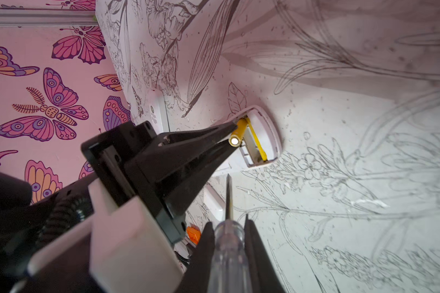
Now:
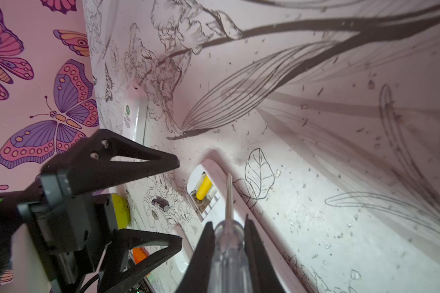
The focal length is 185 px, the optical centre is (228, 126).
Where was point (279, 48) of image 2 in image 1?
[218, 4]
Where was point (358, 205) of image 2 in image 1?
[290, 82]
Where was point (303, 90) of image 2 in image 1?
[238, 23]
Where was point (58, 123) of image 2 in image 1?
hidden
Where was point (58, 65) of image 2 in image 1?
[103, 103]
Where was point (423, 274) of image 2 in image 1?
[334, 103]
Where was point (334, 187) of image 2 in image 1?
[275, 79]
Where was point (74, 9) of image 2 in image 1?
[104, 57]
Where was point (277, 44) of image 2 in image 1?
[217, 2]
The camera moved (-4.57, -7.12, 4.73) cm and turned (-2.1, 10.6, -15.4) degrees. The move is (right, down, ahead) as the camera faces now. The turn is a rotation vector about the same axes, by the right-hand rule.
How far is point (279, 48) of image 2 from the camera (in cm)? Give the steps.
In image 1: (218, 4)
Lens distortion: small, but non-square pixels can throw off triangulation
Depth by eye ~ 12.7 cm
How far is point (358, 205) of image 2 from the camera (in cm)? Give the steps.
In image 1: (290, 82)
Lens distortion: small
Without the rotation = (290, 82) rotated by (2.1, -10.6, 15.4) degrees = (264, 90)
Shift in y = 90 - 205 = -115 px
Pixels from centre = 90 - 126 = -36 px
Depth = (focal length * move down - pixels from centre * move ahead) / shift = (185 * (-7.12) - (-36) * 4.73) / (-115) = (-1317.2 - (-170.28)) / (-115) = -1146.92 / (-115) = 10.0 cm
